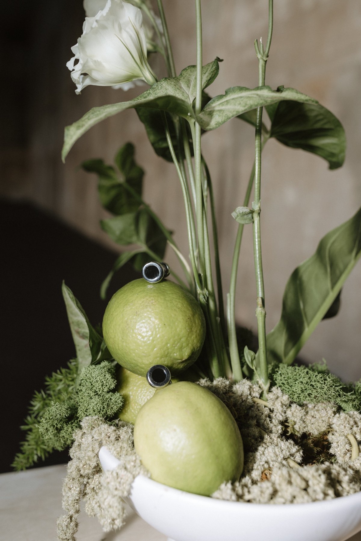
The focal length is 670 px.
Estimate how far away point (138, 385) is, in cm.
42.3
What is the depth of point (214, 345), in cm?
43.2
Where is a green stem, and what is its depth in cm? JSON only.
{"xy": [233, 287], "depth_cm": 45.6}
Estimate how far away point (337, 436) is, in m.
0.384
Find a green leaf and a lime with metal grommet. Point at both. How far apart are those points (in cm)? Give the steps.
Green leaf: at (150, 98), depth ≈ 35.5 cm
Lime with metal grommet: at (188, 438), depth ≈ 33.9 cm
Difference in the image plane ≈ 17.6 cm
Depth difference = 35.5 − 33.9 = 1.6 cm
Straight-line distance = √(difference in the image plane² + depth difference²) = √(17.6² + 1.6²) = 17.7 cm
